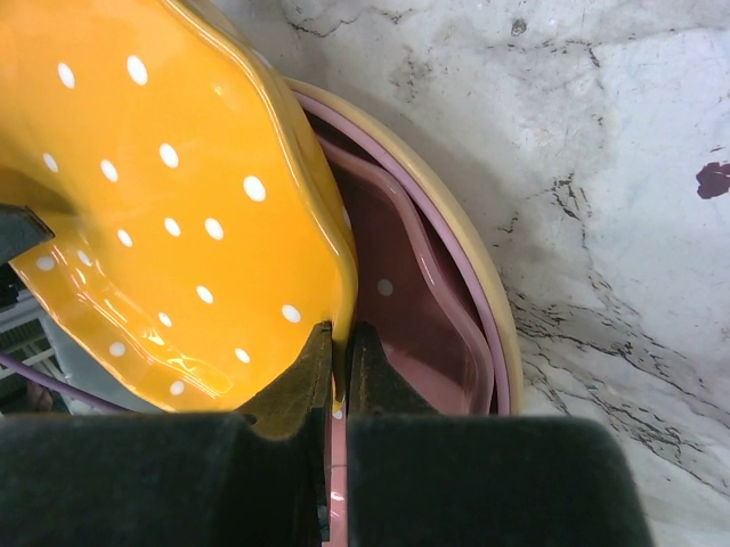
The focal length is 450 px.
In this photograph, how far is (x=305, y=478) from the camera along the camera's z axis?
0.240 ft

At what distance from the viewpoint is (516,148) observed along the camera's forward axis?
0.129 meters

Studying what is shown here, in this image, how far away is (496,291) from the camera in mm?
120

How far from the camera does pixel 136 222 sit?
0.557ft

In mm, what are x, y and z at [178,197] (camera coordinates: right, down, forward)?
(-64, -27, 150)

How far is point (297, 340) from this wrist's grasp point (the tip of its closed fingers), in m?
0.023

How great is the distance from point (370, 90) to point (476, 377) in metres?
0.100

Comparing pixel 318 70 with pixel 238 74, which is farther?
pixel 318 70

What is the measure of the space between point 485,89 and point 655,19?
42 millimetres

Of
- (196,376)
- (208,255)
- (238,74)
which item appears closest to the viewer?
(238,74)

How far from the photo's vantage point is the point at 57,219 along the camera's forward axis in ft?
0.648

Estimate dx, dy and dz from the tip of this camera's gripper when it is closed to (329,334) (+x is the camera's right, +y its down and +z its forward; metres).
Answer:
(-0.006, -0.002, -0.015)

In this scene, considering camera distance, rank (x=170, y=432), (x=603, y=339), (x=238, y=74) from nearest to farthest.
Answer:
(x=170, y=432) < (x=238, y=74) < (x=603, y=339)

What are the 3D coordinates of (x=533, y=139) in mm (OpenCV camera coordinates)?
(46, -39, 125)

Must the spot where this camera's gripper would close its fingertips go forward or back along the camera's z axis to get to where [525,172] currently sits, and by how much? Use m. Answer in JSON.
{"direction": "back", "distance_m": 0.019}

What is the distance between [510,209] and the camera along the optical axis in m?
0.138

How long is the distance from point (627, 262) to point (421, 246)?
0.189ft

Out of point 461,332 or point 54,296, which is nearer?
point 461,332

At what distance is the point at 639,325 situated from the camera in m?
0.127

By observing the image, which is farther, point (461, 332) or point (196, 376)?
point (196, 376)

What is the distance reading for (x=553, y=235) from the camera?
13.3cm

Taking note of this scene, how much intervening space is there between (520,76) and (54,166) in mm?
177

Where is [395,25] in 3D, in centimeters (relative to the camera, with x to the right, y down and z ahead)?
(0.8, -7.7, 13.7)

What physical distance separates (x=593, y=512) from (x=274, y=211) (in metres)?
0.116

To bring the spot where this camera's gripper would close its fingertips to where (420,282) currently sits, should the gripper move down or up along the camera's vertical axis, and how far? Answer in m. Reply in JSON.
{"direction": "up", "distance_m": 0.018}

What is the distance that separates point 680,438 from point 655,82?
103mm

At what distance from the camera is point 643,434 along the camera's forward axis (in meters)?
0.140
